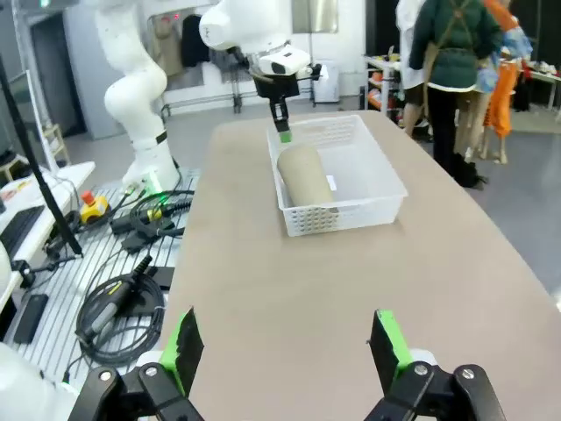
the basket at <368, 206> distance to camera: 50.1 cm
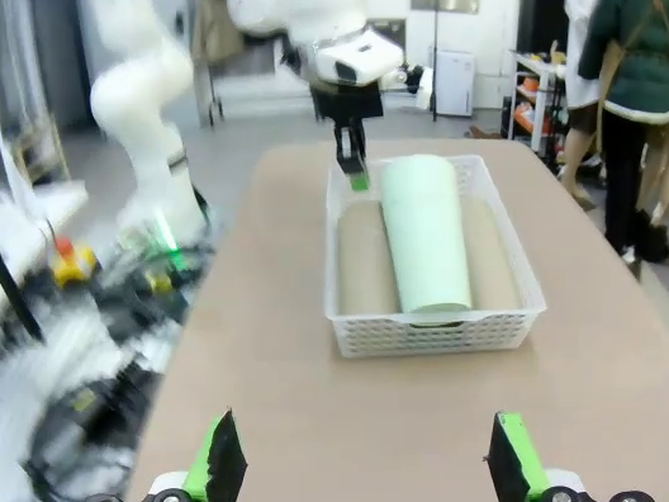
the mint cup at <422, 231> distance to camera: 42.2 cm
